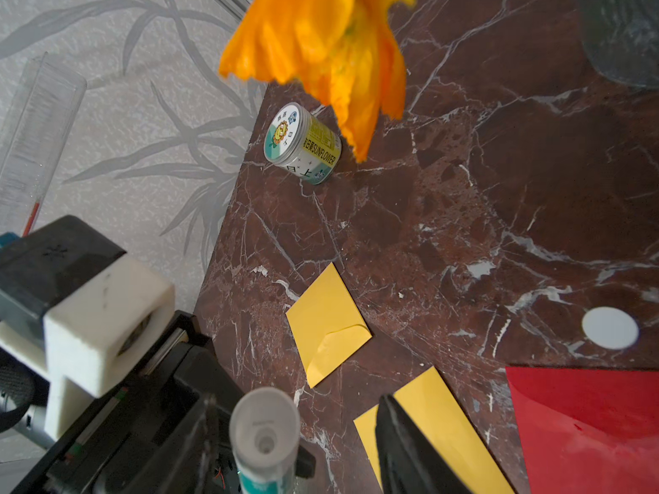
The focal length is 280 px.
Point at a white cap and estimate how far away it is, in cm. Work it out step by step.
Location: (610, 327)
Edge pixels: (601, 346), (619, 309)
Apparent span = sqrt((619 - 601)**2 + (346 - 309)**2) = 41 px
Actual span ~ 2.4 cm
Depth = focal length * actual span / apparent span = 280 * 2.4 / 41 = 16.4 cm
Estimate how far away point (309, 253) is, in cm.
42.9
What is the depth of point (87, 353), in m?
0.08
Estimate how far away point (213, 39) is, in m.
0.64
